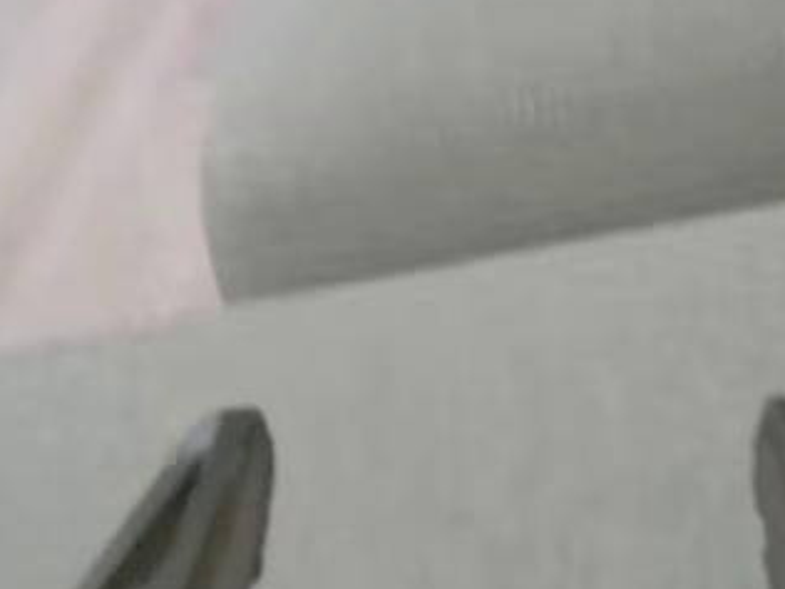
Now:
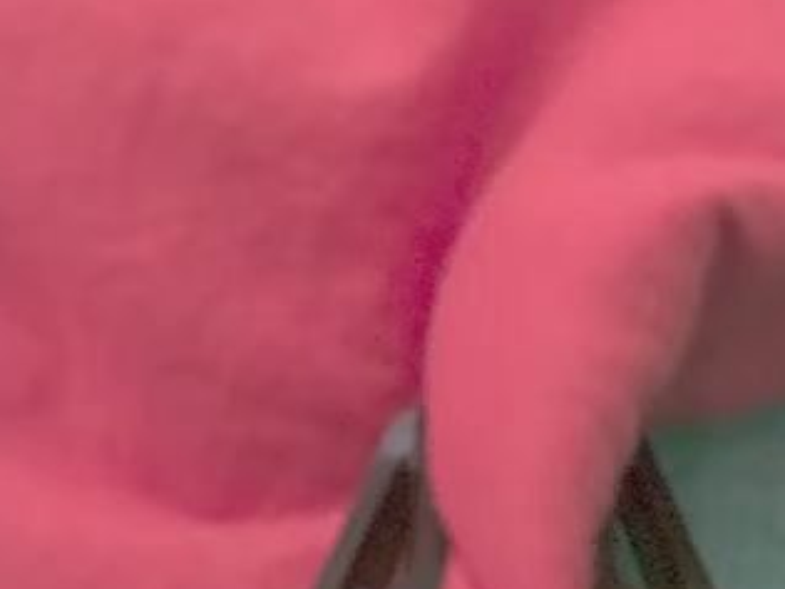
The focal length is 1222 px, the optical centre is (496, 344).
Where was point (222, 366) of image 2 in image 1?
out of view
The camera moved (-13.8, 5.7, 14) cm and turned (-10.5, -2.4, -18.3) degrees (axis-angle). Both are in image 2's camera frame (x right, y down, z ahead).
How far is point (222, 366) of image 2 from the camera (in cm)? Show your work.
Same point in image 1: out of view, so can't triangulate
Estimated depth: about 9.9 cm
